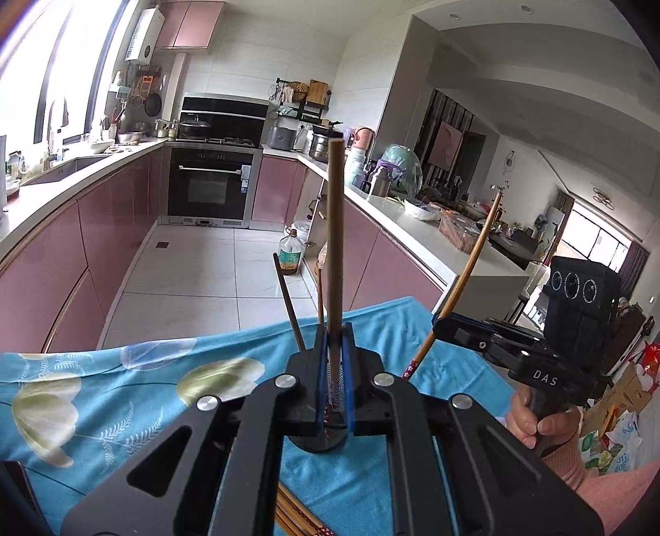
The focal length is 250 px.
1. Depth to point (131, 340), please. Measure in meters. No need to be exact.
The distance between the lens and point (131, 340) is 0.95 meters.
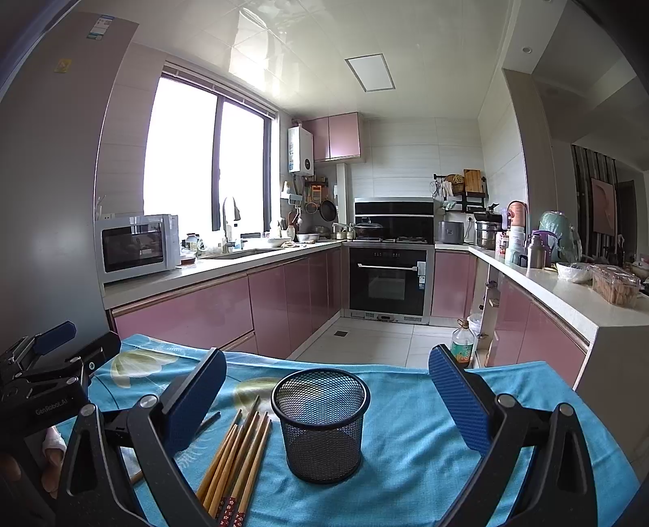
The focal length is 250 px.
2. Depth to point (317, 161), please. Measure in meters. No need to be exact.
The distance between the lens and point (317, 161) is 2.62 meters.
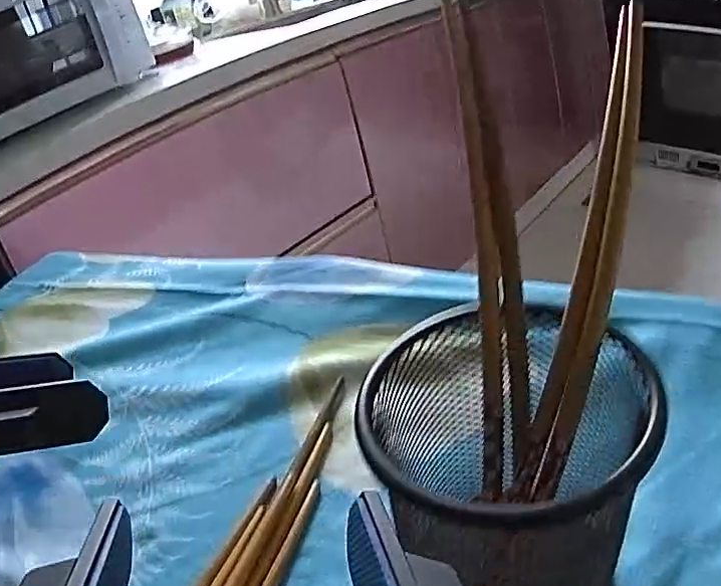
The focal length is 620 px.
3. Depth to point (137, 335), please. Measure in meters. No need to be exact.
The distance between the lens and point (137, 335) is 0.41 meters.
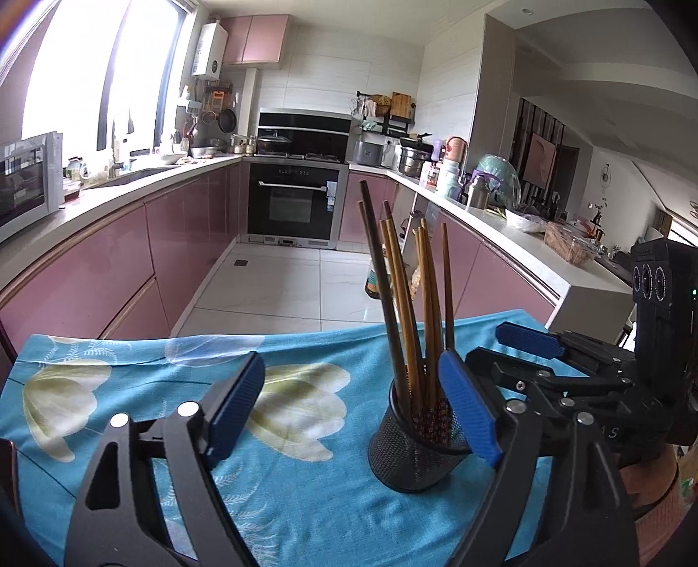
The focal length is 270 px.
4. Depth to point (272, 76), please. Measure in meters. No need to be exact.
The distance between the lens and point (272, 76) is 1.98 meters.
